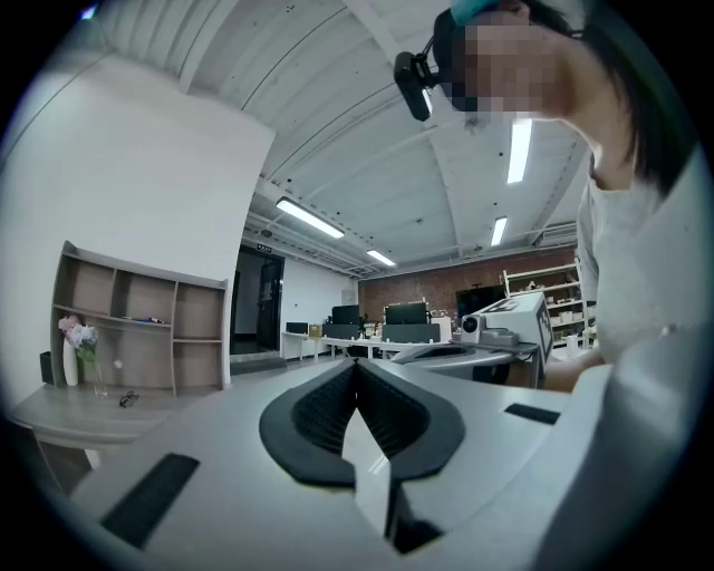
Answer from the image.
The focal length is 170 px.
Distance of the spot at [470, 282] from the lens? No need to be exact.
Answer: About 358cm
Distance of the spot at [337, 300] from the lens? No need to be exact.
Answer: About 433cm
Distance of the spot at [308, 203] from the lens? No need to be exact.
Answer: About 216cm
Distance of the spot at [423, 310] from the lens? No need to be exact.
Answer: About 198cm
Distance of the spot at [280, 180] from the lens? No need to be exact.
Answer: About 172cm
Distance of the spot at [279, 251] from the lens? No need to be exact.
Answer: About 324cm
